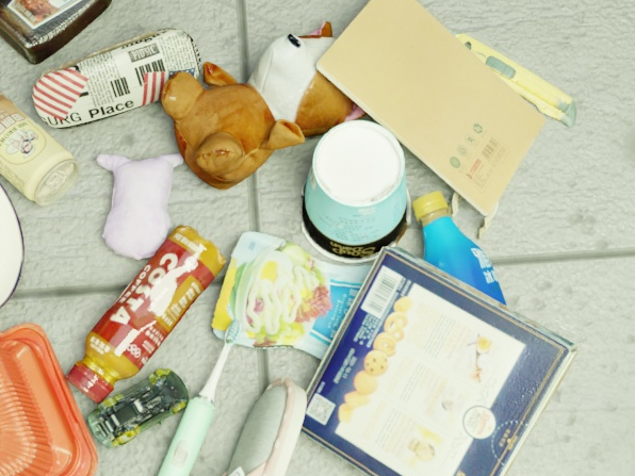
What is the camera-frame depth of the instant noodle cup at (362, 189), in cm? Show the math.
Edges: (355, 120), (355, 260)
Actual size across the line of sight ≈ 12.7 cm
Apparent size = 260 − 120 = 140 px
Focal length ≈ 980 px
Depth = focal length × actual size ÷ apparent size = 980 × 12.7 ÷ 140 = 88.9 cm
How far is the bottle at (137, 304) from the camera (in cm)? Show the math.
Edges: (206, 239), (81, 391)
Actual size across the line of sight ≈ 17.8 cm
Apparent size = √((206 − 81)² + (391 − 239)²) = 197 px
Depth = focal length × actual size ÷ apparent size = 980 × 17.8 ÷ 197 = 88.5 cm
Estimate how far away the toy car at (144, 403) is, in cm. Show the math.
Edges: (92, 434), (184, 382)
Actual size across the line of sight ≈ 9.4 cm
Apparent size = √((184 − 92)² + (434 − 382)²) = 106 px
Depth = focal length × actual size ÷ apparent size = 980 × 9.4 ÷ 106 = 86.9 cm
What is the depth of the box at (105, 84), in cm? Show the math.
Edges: (36, 111), (196, 50)
Actual size across the line of sight ≈ 16.3 cm
Apparent size = √((196 − 36)² + (111 − 50)²) = 171 px
Depth = focal length × actual size ÷ apparent size = 980 × 16.3 ÷ 171 = 93.4 cm
